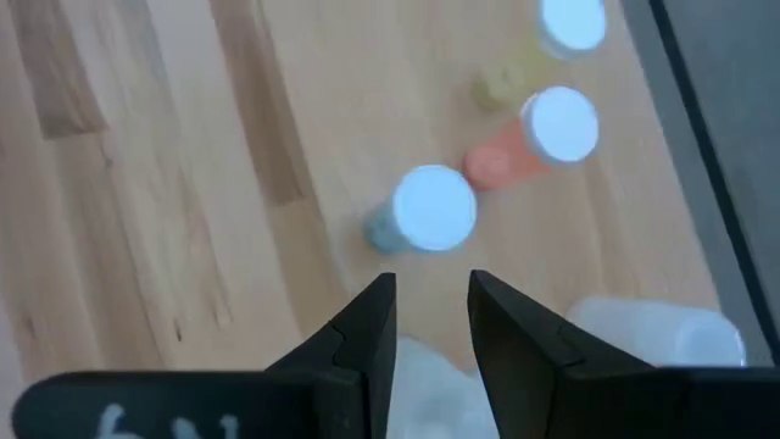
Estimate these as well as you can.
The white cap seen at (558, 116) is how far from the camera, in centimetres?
13.0 cm.
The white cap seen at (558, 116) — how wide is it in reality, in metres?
0.024 m.
